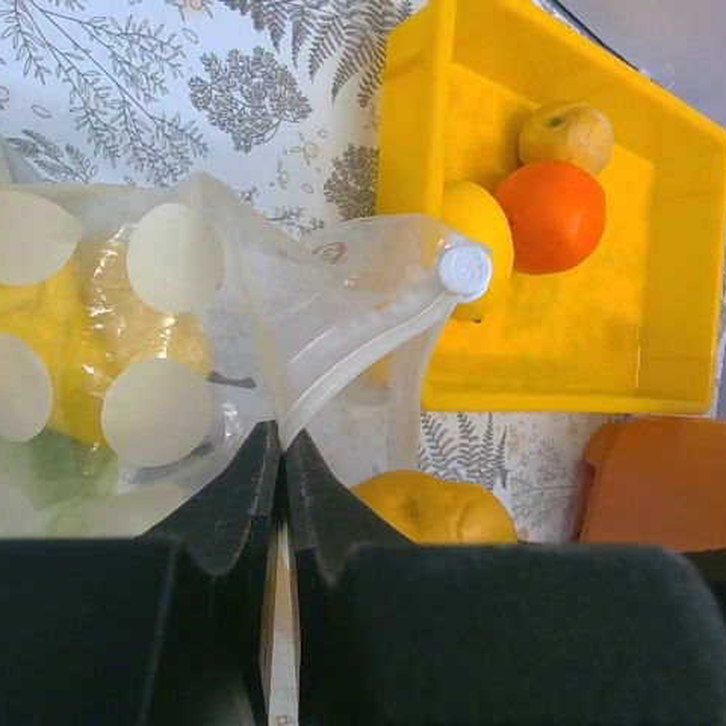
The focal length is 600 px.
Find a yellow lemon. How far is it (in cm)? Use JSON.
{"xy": [472, 210], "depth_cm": 33.6}
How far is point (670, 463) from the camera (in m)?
0.459
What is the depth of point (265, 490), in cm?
9.9
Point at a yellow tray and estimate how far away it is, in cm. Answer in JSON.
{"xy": [613, 333], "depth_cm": 53.2}
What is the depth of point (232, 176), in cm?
31.6
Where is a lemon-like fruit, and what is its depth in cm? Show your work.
Pixel: (569, 132)
Opposite edges: (522, 128), (613, 142)
Apparent size = √((613 − 522)² + (142 − 128)²) = 92 px
Actual size ≈ 6.2 cm
Distance from the camera = focal length × actual size / apparent size = 600 × 6.2 / 92 = 40.4 cm
